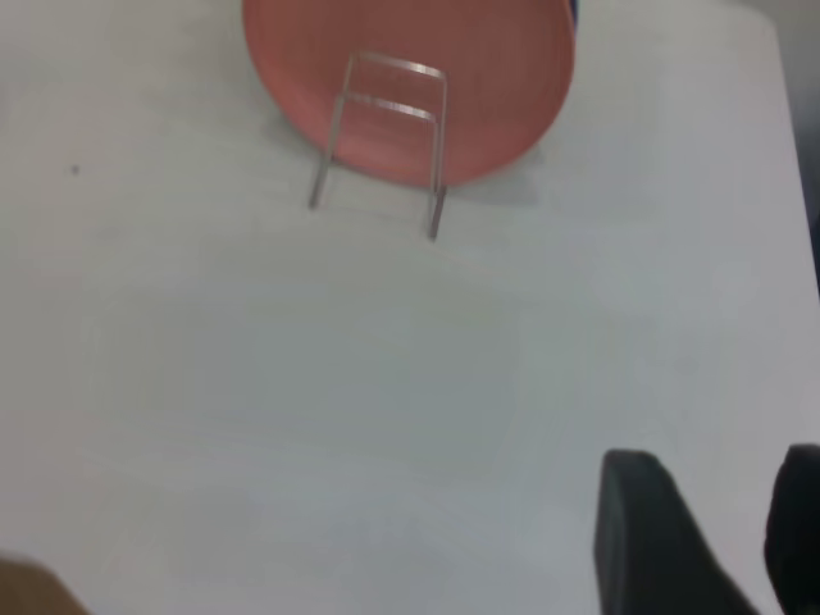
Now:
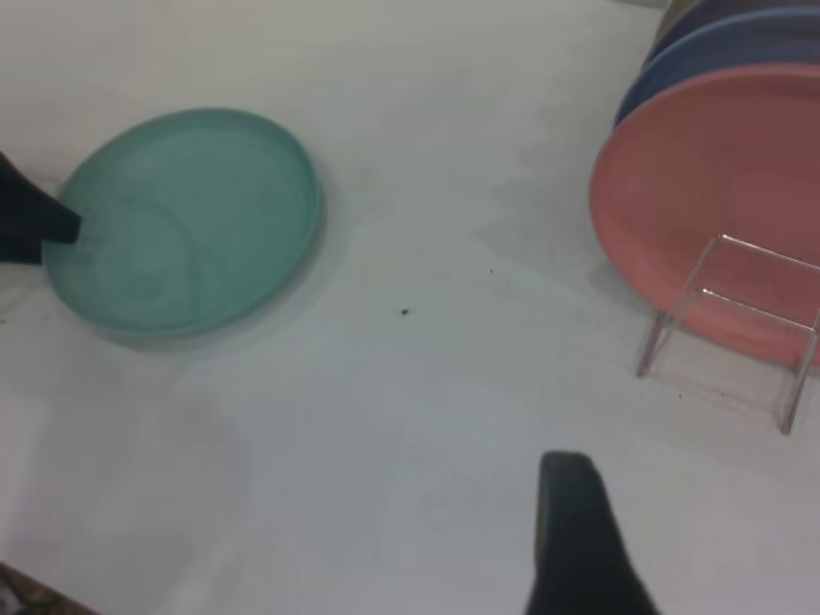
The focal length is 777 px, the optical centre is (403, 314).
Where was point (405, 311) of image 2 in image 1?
[75, 169]
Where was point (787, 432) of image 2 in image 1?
[434, 237]
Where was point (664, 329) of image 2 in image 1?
[329, 169]
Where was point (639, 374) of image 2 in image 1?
[311, 205]
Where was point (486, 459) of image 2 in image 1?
[174, 290]
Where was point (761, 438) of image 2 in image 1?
[414, 246]
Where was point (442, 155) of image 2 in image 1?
[104, 27]
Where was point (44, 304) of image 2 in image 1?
out of view
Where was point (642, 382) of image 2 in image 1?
[314, 213]
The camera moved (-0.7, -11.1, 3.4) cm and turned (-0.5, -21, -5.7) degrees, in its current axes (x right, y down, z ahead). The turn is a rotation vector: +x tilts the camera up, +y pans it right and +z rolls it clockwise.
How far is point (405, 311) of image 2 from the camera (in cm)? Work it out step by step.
Match in image 1: (75, 169)
Lens distortion: small
Corrected for the turn = (75, 169) rotated by (0.5, 21, 5.7) degrees = (391, 157)
Shift in y = 157 - 311 = -154 px
Pixels from centre = 157 - 314 = -157 px
Depth = (focal length · move down - pixels from centre · move ahead) / shift = (777 · (-11.1) - (-157) · 3.4) / (-154) = (-8624.7 - (-533.8)) / (-154) = -8090.9 / (-154) = 52.5 cm
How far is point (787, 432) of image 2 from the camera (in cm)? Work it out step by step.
Match in image 1: (434, 237)
Lens distortion: small
Corrected for the turn = (434, 237) rotated by (0.5, 21, 5.7) degrees = (746, 242)
Shift in y = 242 - 432 = -190 px
Pixels from centre = 242 - 314 = -72 px
Depth = (focal length · move down - pixels from centre · move ahead) / shift = (777 · (-11.1) - (-72) · 3.4) / (-190) = (-8624.7 - (-244.8)) / (-190) = -8379.9 / (-190) = 44.1 cm
